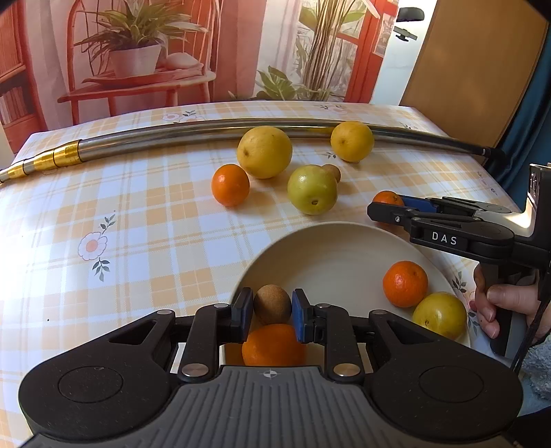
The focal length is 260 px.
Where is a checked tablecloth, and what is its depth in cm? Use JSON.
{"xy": [131, 221], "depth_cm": 21.7}
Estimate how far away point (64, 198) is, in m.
0.22
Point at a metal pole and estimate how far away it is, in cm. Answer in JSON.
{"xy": [165, 136], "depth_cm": 27.6}
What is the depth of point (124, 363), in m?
0.06
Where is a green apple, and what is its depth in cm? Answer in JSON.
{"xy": [312, 194], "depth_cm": 22.5}
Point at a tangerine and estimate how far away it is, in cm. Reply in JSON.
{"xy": [230, 185], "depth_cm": 22.6}
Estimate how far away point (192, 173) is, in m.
0.27
